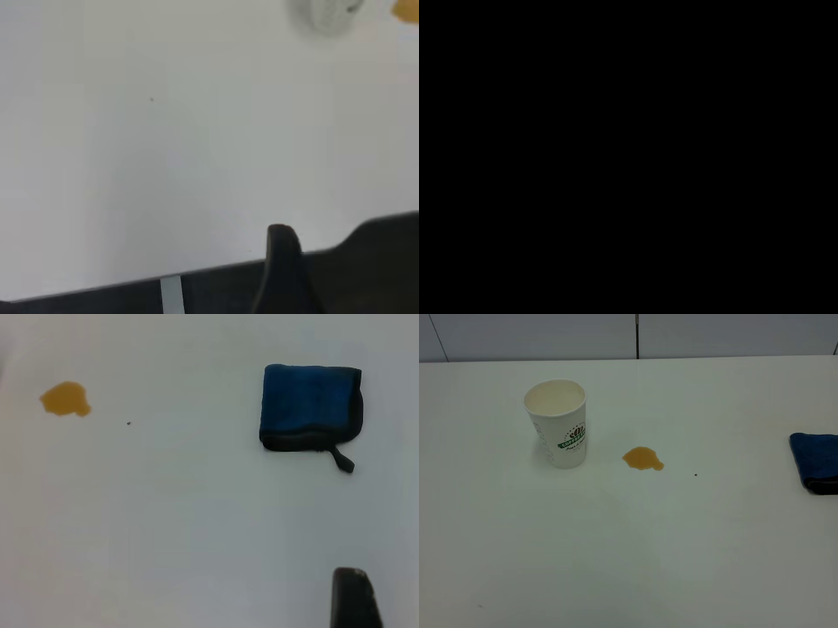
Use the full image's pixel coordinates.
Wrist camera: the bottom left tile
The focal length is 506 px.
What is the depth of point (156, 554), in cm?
50.7
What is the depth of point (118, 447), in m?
0.576
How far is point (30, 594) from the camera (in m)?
0.492
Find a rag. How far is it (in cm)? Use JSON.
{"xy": [311, 409], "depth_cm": 56.5}
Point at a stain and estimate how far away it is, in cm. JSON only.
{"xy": [66, 399], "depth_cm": 61.6}
